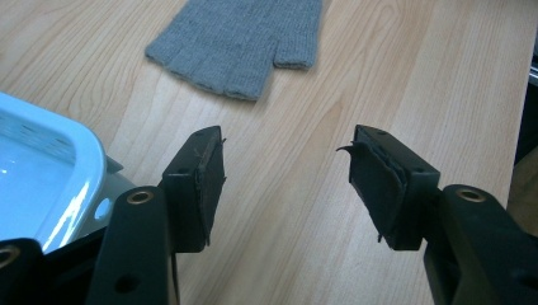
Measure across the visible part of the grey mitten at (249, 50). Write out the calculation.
Physical size: about 12.2 cm
Opposite edges: (146, 50), (315, 50)
Size in pixels = 315 - 146 = 169 px
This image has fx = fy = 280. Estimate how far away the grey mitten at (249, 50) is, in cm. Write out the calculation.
Depth = focal length * physical size / size in pixels = 280 * 12.2 / 169 = 20.2 cm
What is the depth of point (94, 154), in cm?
8.7
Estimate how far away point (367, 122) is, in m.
0.19
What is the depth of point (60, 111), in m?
0.18
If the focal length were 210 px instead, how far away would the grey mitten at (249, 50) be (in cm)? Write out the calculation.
Depth = focal length * physical size / size in pixels = 210 * 12.2 / 169 = 15.2 cm
